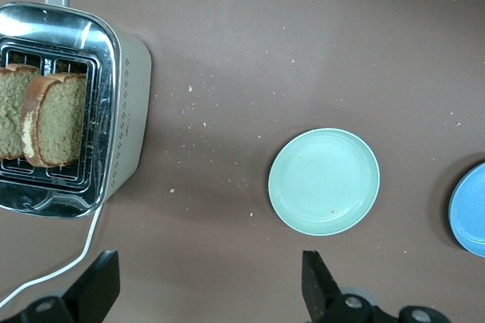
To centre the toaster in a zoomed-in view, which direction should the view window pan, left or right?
left

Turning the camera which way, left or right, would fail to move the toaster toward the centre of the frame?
right

